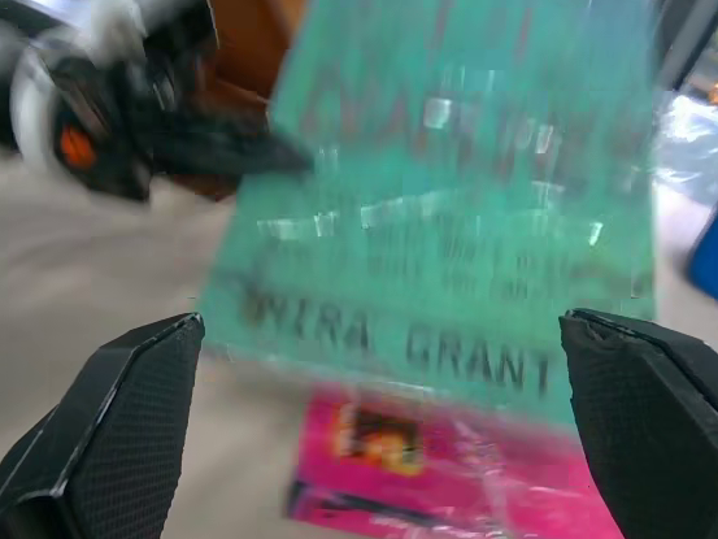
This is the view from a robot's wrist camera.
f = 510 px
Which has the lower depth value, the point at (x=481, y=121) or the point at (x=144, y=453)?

the point at (x=144, y=453)

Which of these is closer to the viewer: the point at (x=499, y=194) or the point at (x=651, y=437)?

the point at (x=651, y=437)

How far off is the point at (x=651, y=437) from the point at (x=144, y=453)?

about 0.073 m

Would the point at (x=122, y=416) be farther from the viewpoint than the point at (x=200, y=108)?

no

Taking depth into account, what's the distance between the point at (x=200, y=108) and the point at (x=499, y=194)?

about 0.130 m

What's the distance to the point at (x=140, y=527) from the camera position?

about 0.069 m

